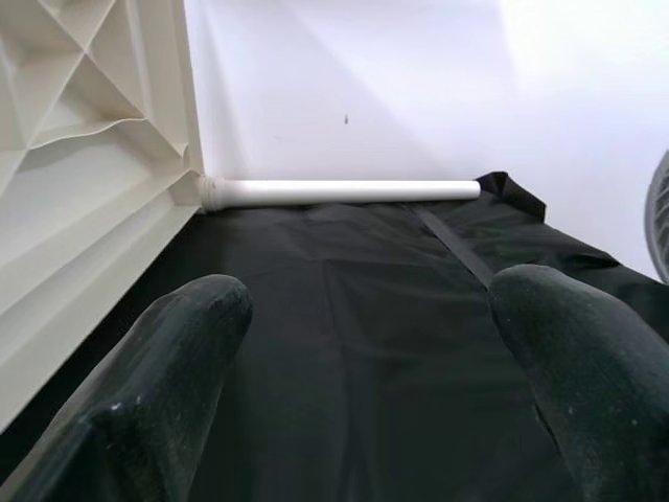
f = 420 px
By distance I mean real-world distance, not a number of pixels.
The point at column 498, row 248 and the point at column 352, row 455 sit about 29.6 cm from each other.
The nearer to the camera, of the point at column 411, row 393 and the point at column 352, row 455, is the point at column 352, row 455.
In the real scene, the point at column 349, row 335 and the point at column 171, row 303 are separated by 21.5 cm, point to point.
The distance from the camera to the point at column 407, row 209 is 56.1 cm.
The point at column 349, row 335 appears at a camera distance of 28.3 cm.
The point at column 411, row 393 lies at a distance from the point at column 104, row 109 of about 26.3 cm.
In this photo, of the point at column 104, row 109 and the point at column 171, row 303, the more distant one is the point at column 104, row 109.
